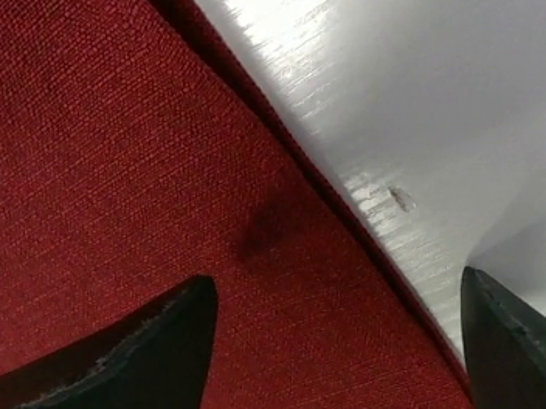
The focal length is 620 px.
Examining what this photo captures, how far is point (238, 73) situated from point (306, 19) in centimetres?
2.0

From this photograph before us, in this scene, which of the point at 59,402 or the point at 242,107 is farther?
the point at 242,107

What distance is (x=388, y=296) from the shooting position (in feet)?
0.503

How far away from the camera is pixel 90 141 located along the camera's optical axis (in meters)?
0.156

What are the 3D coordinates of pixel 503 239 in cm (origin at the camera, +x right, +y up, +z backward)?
(5.4, -0.8, -13.7)

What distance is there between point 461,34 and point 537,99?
0.021 m

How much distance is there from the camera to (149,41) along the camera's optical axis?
0.139 metres

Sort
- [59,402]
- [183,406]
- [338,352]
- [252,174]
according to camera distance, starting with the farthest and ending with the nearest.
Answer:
1. [338,352]
2. [252,174]
3. [183,406]
4. [59,402]

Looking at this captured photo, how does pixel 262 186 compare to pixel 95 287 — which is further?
pixel 95 287

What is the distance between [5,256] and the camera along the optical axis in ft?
0.613

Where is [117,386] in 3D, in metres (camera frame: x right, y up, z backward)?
(-0.023, -0.027, -0.094)

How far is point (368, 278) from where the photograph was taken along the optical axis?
0.153 metres

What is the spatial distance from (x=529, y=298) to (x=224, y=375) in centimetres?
9.1

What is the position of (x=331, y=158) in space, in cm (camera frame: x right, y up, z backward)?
(1.4, 1.1, -14.3)

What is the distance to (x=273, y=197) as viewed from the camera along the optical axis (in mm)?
149

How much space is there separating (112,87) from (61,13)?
0.019 m

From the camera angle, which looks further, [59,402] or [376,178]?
[376,178]

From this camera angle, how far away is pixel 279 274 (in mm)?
160

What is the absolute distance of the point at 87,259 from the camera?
0.177m

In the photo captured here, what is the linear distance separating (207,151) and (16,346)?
0.106 m

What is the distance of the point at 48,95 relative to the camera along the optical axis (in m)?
0.153

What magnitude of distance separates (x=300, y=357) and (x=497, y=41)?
101mm

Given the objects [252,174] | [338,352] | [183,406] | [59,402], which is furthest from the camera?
[338,352]
